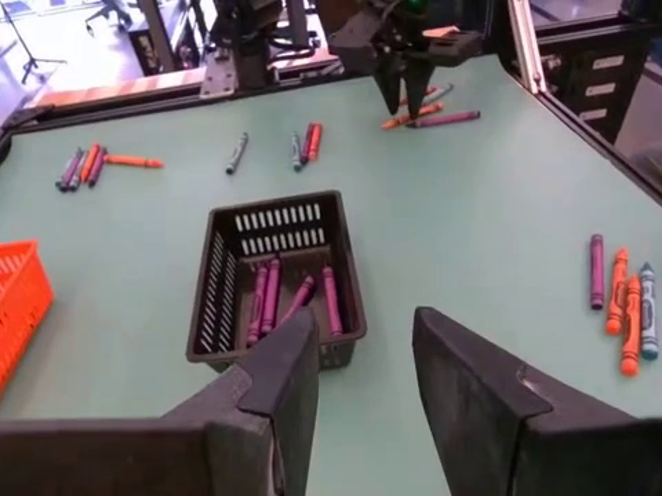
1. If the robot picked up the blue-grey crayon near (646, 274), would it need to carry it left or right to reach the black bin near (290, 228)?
left
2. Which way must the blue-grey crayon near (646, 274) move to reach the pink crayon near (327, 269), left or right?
left
